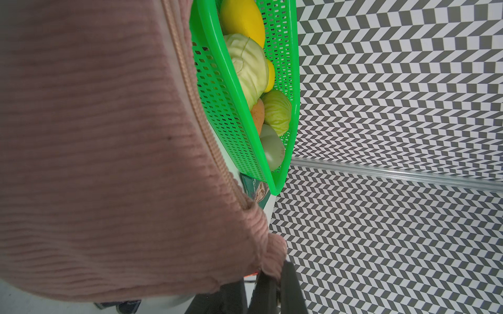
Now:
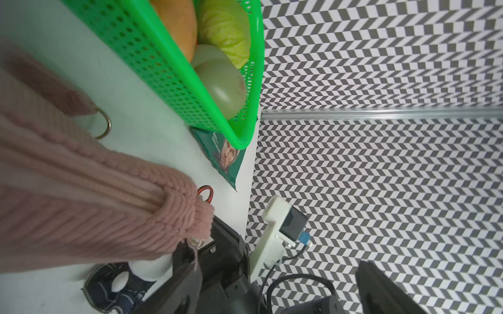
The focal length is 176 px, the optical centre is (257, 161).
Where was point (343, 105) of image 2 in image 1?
[357, 162]
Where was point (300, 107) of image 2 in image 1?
[319, 158]
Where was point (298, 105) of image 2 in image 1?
[317, 156]
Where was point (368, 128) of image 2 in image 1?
[381, 185]
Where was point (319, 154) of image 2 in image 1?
[333, 201]
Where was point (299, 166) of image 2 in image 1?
[312, 209]
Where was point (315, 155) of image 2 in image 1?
[329, 202]
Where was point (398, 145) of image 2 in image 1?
[409, 205]
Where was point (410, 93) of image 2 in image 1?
[420, 160]
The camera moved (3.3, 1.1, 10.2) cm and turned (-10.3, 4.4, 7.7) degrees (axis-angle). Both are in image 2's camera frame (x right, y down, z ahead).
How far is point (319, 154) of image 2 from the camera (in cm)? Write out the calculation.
In image 1: (333, 201)
Lens distortion: small
Corrected for the turn = (333, 201) rotated by (10.3, -4.4, -7.7) degrees = (319, 159)
Shift in y = 159 - 154 = 5 px, too small to triangulate
Estimated depth: about 74.3 cm
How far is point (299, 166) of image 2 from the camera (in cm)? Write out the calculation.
In image 1: (312, 209)
Lens distortion: small
Corrected for the turn = (312, 209) rotated by (10.3, -4.4, -7.7) degrees = (300, 169)
Shift in y = 169 - 166 = 3 px, too small to triangulate
Estimated depth: about 75.4 cm
